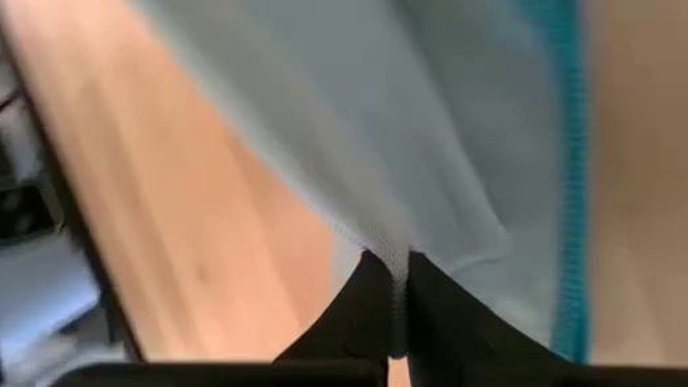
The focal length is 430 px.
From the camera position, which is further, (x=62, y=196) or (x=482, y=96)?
(x=62, y=196)

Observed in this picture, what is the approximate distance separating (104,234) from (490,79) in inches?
10.88

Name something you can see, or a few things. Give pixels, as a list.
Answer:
- blue towel (392, 239)

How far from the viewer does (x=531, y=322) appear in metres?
0.126

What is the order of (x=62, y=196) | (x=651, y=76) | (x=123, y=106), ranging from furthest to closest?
(x=62, y=196) → (x=123, y=106) → (x=651, y=76)

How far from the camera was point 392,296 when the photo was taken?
77 mm

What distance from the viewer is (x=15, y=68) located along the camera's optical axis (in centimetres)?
29.9

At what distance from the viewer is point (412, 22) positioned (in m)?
0.120

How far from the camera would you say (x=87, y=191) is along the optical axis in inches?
11.44

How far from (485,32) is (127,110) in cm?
19.3

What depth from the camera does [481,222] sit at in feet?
0.394

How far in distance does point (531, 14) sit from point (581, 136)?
3.3 centimetres

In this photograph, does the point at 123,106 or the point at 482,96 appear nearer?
the point at 482,96

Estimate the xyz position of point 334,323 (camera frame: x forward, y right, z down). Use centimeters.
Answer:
(6.5, -0.1, 2.0)

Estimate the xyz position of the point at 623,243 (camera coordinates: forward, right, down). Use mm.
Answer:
(110, 73, 13)

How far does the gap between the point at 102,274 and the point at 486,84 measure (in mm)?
310

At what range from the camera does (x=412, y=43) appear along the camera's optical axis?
121mm

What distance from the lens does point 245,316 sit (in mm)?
225
